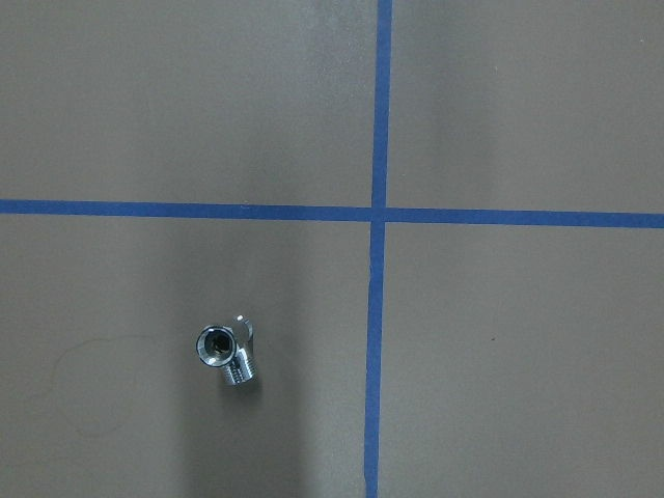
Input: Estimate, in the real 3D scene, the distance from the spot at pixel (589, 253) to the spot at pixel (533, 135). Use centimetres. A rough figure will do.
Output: 9 cm.
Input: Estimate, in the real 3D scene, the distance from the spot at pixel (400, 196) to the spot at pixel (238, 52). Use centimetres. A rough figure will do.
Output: 15 cm.
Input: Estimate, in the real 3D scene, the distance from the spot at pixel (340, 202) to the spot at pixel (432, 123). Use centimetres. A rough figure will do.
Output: 8 cm.
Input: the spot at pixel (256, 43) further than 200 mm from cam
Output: Yes.
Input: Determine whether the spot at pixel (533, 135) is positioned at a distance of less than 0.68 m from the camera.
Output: Yes.
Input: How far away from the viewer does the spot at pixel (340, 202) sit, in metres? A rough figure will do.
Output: 0.33 m.
